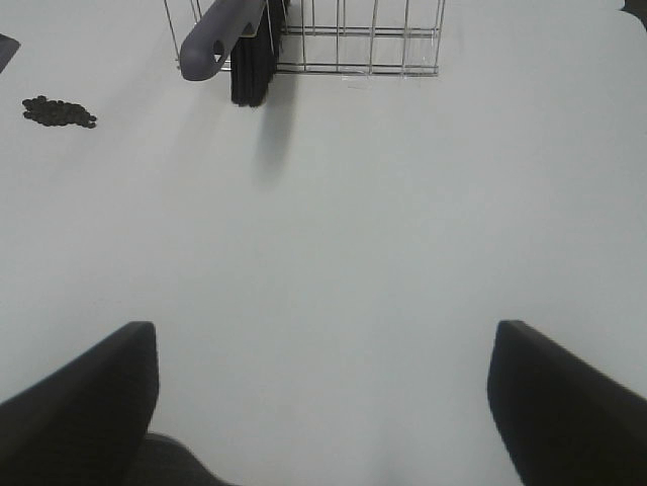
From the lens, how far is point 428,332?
38.0cm

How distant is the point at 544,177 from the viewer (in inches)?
18.66

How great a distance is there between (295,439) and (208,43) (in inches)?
11.46

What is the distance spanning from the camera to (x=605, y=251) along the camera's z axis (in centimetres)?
42.1

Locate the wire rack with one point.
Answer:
(374,42)

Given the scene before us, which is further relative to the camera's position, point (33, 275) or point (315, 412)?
point (33, 275)

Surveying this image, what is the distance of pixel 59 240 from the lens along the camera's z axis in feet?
1.452

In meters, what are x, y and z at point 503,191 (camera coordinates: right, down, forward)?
(0.165, -0.031, 0.465)

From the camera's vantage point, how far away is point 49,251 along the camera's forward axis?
1.430ft

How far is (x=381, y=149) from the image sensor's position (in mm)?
504

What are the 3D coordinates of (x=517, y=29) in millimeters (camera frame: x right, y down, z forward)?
(238, -240, 627)

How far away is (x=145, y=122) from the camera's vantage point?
0.538 metres

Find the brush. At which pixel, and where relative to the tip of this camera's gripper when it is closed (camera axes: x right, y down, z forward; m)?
[217,42], offset (-0.083, -0.174, 0.277)

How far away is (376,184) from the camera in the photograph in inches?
18.67

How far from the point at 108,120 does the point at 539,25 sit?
520 millimetres

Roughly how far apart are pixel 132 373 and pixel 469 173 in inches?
16.68

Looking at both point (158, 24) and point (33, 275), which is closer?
point (33, 275)

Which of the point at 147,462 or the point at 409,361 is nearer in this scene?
the point at 147,462

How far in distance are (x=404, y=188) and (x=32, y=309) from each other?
32.7 cm
